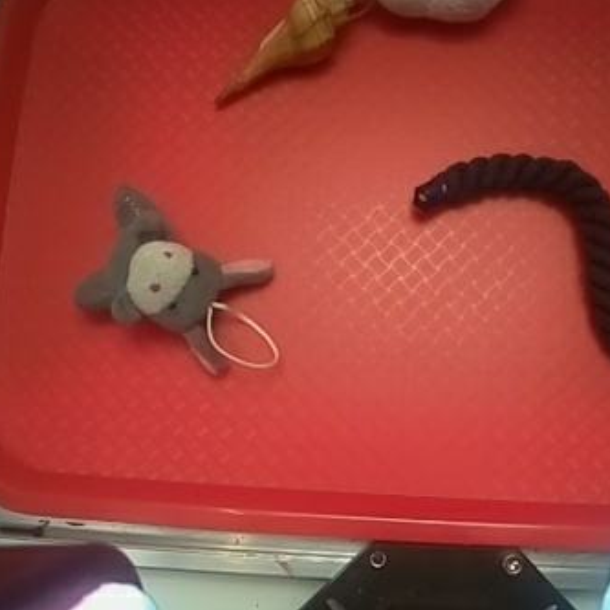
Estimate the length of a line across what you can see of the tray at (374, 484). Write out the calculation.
Actual span ≈ 25.4 cm
Edges: (365, 538), (392, 22)
Span in the image = √((392 - 365)² + (538 - 22)²) = 517 px
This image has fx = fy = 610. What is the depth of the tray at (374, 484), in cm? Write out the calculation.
Distance = focal length × actual span / span in the image = 610 × 25.4 / 517 = 30.0 cm
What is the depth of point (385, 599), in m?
0.257
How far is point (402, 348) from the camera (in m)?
0.289
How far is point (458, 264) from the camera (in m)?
0.292
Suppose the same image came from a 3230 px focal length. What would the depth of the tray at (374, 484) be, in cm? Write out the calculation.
Distance = focal length × actual span / span in the image = 3230 × 25.4 / 517 = 158.7 cm
